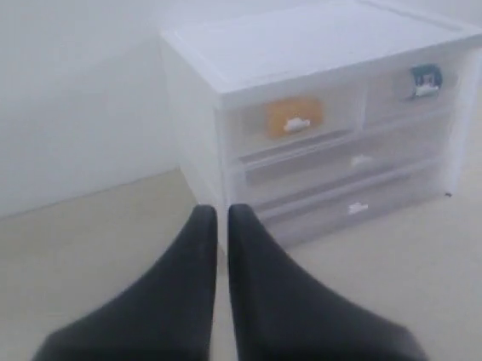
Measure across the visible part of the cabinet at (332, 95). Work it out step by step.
Physical size ≈ 34.3 cm
Opposite edges: (320, 0), (350, 223)
Size in the image = √((350 − 320)² + (223 − 0)²) = 225 px
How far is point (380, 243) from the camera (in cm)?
53.6
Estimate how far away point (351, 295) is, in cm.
47.5
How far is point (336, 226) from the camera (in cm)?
56.3
